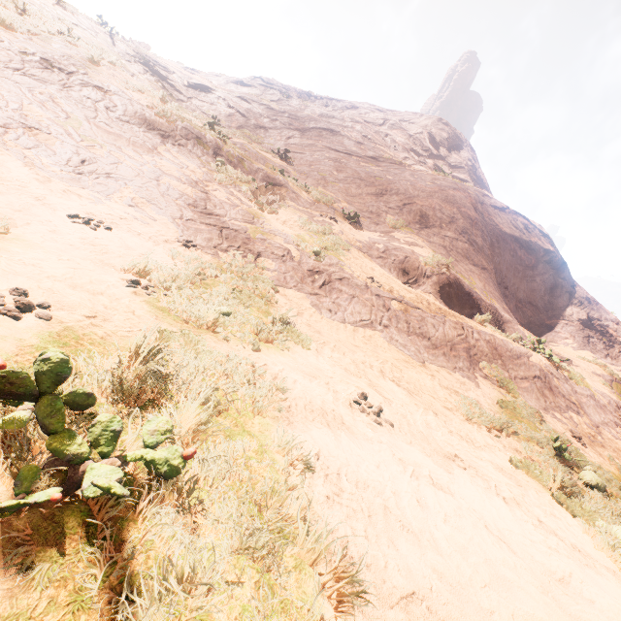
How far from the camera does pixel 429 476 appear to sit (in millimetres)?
3162

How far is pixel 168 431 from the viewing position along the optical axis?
182cm

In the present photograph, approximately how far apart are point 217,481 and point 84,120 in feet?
34.6

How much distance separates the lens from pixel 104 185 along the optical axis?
7.00 m

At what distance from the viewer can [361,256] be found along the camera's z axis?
10469mm

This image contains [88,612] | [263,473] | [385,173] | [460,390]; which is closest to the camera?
[88,612]

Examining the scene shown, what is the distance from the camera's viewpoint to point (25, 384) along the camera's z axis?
55.7 inches

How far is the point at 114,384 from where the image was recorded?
2.14 metres

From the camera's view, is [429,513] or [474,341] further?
[474,341]

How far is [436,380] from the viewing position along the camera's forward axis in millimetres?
6793

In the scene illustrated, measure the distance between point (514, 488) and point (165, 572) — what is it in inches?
170

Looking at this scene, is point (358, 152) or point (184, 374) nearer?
point (184, 374)

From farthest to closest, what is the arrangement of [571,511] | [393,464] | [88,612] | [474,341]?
1. [474,341]
2. [571,511]
3. [393,464]
4. [88,612]

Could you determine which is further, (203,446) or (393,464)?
(393,464)

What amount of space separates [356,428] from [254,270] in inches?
178

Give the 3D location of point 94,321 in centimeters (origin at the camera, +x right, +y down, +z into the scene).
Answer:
(-209, 11, 300)

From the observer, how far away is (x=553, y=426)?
24.7ft

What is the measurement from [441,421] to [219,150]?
11.1m

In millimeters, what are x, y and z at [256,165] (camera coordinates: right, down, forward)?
(-2103, -5665, 12125)

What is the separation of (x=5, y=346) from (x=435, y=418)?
16.8 ft

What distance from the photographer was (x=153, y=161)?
8.64 m

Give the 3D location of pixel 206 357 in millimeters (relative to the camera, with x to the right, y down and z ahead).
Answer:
(-1058, 477, 3148)

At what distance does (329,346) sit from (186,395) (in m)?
3.31
